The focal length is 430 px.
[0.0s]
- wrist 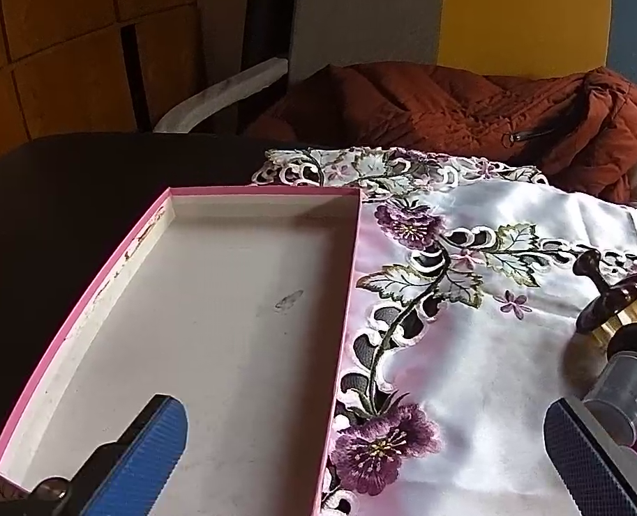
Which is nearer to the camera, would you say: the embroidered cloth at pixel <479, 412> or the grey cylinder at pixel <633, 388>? Looks like the grey cylinder.
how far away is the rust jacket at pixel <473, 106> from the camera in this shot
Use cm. Approximately 68.7 cm.
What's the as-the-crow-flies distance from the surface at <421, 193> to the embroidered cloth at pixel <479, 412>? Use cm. That's roughly 24.5 cm.
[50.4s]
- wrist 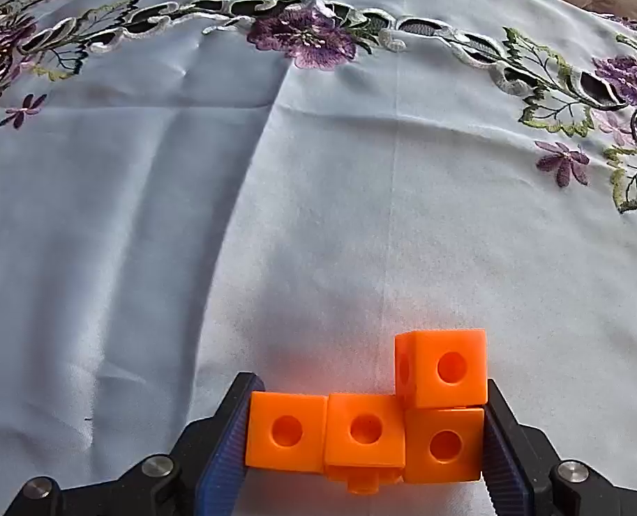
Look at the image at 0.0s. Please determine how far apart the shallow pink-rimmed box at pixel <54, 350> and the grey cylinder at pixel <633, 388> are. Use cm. I'd say 34.7 cm.
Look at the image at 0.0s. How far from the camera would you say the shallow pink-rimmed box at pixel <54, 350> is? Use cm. Roughly 23.9 cm.
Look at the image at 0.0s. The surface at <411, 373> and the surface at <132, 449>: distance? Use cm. Roughly 19.5 cm in a straight line.
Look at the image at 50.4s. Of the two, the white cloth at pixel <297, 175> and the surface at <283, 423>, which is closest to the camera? That would be the surface at <283, 423>.
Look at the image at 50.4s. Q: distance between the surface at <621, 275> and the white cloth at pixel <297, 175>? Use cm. approx 13.4 cm
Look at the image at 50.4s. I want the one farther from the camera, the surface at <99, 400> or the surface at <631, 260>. The surface at <631, 260>.
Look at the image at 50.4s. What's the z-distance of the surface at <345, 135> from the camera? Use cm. The depth is 16.7 cm.
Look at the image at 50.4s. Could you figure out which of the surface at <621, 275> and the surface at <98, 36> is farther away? The surface at <98, 36> is deeper.
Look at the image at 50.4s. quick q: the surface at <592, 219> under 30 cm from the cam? Yes.
